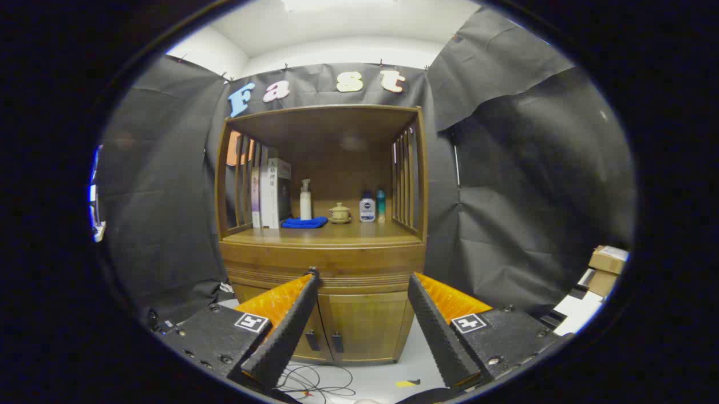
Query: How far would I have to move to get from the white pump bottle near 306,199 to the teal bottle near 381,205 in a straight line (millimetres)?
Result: 297 millimetres
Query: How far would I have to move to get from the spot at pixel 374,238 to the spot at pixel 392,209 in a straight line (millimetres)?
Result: 306 millimetres
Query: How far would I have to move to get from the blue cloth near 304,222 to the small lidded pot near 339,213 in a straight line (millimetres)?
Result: 140 millimetres
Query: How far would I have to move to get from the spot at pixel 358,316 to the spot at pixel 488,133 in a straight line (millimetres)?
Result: 1099 millimetres
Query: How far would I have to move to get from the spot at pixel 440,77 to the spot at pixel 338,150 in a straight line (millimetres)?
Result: 979 millimetres
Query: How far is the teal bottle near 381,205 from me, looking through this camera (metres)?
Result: 0.75 metres
